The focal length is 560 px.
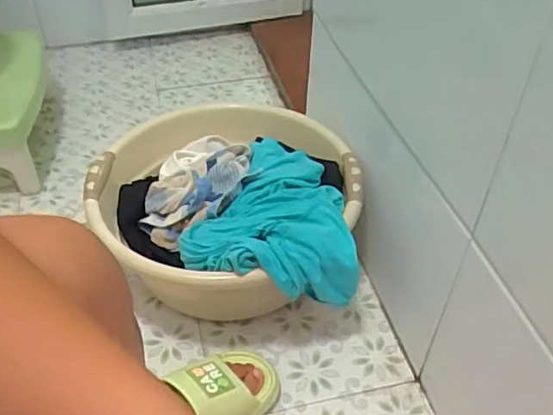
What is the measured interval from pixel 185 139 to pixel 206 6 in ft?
2.201

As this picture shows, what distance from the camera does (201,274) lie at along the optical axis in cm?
73.9

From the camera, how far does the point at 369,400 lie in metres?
0.790

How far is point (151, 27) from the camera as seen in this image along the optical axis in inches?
63.75

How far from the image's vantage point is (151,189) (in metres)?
0.942

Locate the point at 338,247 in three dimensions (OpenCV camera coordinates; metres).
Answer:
(0.084, 0.054, 0.749)

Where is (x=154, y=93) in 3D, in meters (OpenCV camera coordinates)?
(-0.320, -0.300, 1.475)

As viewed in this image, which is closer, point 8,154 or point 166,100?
point 8,154

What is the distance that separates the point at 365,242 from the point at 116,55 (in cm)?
107.4

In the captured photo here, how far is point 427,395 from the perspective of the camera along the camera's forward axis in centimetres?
79.0

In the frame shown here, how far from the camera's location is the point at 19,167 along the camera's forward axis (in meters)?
1.039

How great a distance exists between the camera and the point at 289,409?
2.584 feet

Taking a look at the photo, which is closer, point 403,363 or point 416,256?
point 403,363

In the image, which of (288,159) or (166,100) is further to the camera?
(166,100)

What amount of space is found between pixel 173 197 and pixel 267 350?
28.4 cm

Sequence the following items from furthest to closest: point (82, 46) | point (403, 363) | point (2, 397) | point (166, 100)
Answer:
point (82, 46)
point (166, 100)
point (403, 363)
point (2, 397)

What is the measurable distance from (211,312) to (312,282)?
0.682 ft

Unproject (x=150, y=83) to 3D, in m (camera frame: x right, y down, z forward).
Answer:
(-0.339, -0.333, 1.508)

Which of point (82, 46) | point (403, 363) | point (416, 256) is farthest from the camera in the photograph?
point (82, 46)

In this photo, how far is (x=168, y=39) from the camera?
166.9cm

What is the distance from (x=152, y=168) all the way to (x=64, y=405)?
0.824 m

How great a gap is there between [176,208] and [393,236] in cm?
35.3

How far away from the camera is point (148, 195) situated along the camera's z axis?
94.2 cm
